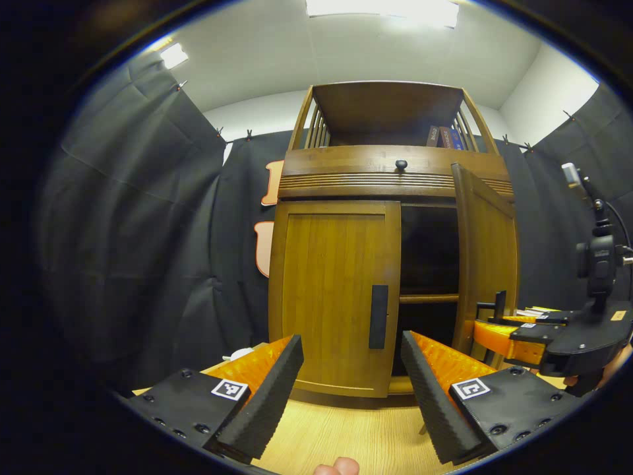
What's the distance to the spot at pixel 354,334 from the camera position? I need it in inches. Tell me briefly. The depth is 15.9 inches.
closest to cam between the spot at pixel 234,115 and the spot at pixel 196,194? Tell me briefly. Pretty sure it's the spot at pixel 196,194.
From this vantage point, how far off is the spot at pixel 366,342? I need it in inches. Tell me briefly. 15.5 inches.
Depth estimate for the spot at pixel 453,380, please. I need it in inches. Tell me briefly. Close to 2.5 inches.
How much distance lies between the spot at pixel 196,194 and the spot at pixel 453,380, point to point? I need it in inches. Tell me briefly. It's about 50.5 inches.
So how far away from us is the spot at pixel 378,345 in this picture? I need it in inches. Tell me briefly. Approximately 13.7 inches.
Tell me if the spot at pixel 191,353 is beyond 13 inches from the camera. yes
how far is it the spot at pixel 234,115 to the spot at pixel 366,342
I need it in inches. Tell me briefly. Roughly 115.6 inches in a straight line.
